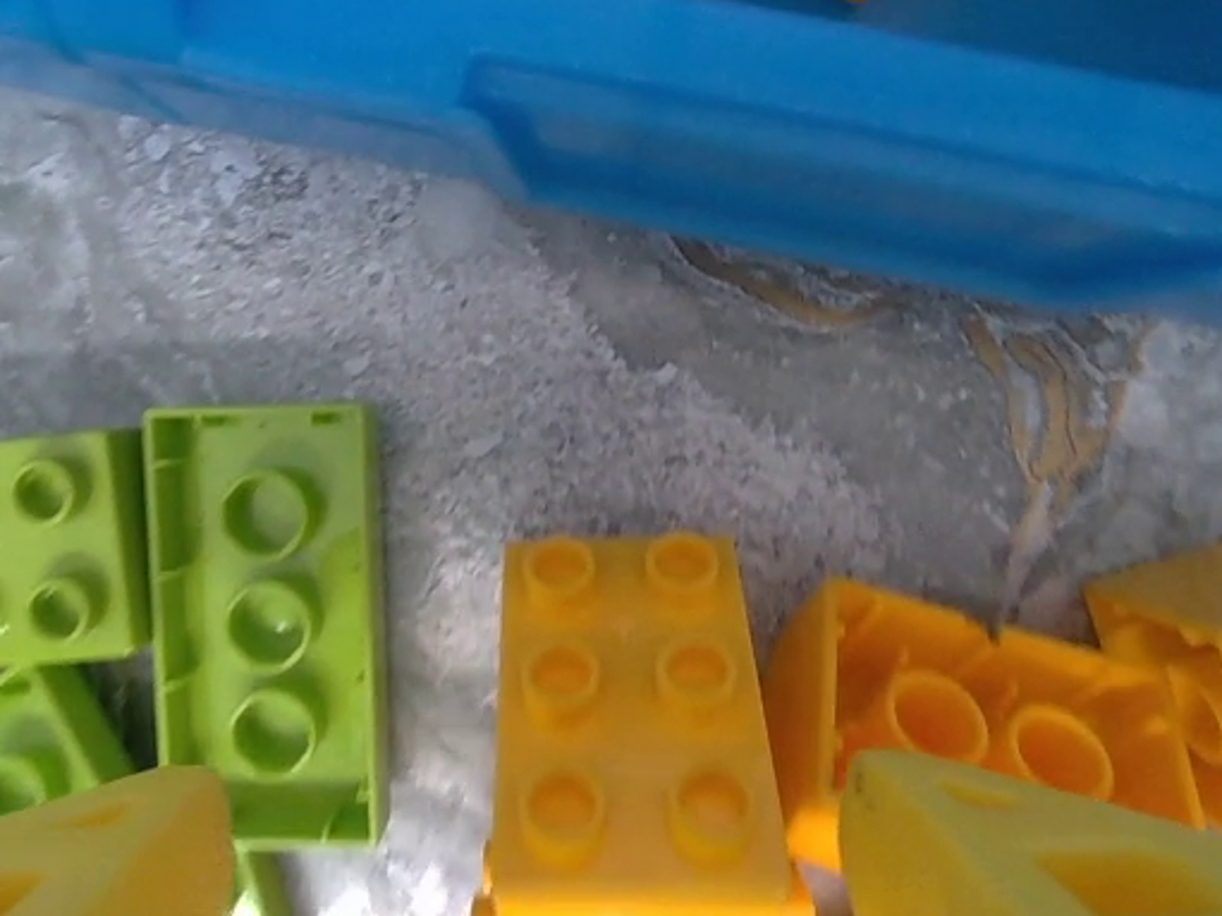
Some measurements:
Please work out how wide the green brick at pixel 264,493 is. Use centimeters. 3 cm.
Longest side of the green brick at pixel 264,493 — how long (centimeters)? 6 cm.
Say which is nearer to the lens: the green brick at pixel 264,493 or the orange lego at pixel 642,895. The orange lego.
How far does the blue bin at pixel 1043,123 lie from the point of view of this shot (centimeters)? 8 cm.
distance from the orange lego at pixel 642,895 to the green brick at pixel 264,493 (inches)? 3 in.
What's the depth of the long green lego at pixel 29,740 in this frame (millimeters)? 138 mm.
